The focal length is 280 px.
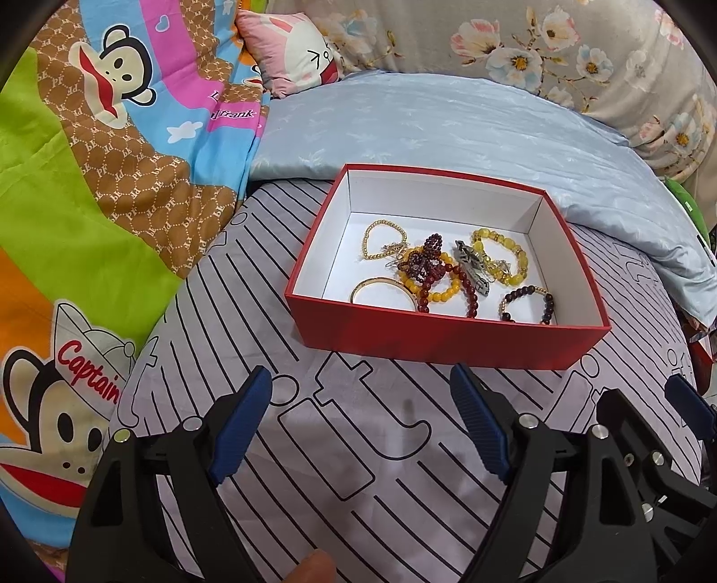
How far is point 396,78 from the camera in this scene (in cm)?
73.2

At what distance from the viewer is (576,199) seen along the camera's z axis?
0.936ft

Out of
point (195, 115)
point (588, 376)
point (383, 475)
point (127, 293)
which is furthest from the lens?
point (195, 115)

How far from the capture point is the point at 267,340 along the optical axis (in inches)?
8.51

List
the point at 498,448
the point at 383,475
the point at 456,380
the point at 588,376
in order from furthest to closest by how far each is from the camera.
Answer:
the point at 588,376, the point at 383,475, the point at 456,380, the point at 498,448

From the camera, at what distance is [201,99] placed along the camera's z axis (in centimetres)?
36.2

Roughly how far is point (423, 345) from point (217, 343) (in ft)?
0.555

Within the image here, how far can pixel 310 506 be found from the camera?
138 mm

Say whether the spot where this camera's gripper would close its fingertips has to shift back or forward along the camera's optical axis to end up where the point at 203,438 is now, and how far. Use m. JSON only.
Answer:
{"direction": "back", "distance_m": 0.066}

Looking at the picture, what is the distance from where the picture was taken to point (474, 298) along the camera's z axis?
8.90 inches

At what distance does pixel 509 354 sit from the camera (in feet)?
0.560

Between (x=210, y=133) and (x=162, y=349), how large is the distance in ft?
1.220

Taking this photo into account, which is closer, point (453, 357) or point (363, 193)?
point (453, 357)

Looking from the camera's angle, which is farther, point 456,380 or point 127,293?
point 127,293

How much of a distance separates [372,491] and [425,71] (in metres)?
1.166

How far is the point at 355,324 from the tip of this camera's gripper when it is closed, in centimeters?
4.2

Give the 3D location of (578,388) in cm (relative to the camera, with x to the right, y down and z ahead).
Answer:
(18.8, 8.3, 16.9)

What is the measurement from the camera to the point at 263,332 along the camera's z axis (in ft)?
0.722

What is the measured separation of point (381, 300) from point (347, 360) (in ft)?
0.202

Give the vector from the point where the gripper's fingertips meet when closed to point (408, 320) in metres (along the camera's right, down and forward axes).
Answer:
(0.029, -0.018, 0.025)

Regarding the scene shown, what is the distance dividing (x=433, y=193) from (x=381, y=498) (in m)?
0.287

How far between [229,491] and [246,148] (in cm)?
43.8

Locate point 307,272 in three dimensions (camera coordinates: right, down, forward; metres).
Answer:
(-0.037, -0.013, 0.196)

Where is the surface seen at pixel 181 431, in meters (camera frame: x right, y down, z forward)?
(-0.054, 0.043, 0.064)

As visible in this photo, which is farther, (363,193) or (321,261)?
(363,193)

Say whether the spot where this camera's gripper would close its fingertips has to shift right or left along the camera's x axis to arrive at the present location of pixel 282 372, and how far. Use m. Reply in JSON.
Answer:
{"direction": "left", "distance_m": 0.058}

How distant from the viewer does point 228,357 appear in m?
0.206
